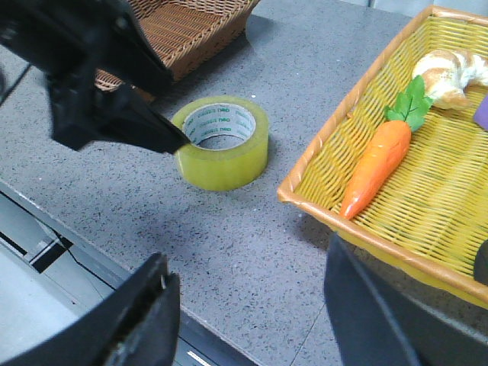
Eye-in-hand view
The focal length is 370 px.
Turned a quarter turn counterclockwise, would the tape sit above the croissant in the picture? no
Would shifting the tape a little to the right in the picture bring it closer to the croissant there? yes
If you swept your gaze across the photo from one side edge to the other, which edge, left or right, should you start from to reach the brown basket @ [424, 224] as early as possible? right
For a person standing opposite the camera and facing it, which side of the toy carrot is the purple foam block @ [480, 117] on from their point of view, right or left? left
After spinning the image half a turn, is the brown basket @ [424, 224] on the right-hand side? no
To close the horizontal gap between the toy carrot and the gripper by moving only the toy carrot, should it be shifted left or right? left
